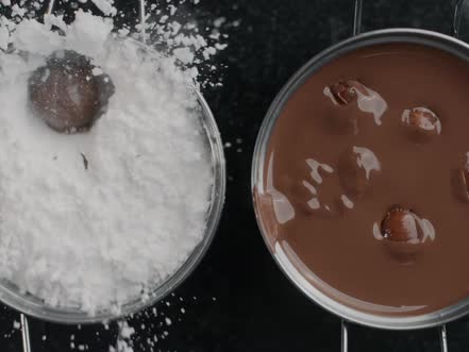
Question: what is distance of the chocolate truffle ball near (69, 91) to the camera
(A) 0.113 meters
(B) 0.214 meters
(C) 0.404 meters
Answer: (C) 0.404 meters

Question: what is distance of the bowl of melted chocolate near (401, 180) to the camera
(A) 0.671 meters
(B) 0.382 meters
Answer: (B) 0.382 meters

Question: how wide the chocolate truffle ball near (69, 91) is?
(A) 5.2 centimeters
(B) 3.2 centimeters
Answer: (B) 3.2 centimeters

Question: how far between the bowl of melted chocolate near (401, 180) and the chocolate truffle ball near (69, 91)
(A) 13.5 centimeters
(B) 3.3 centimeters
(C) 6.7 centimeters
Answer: (A) 13.5 centimeters

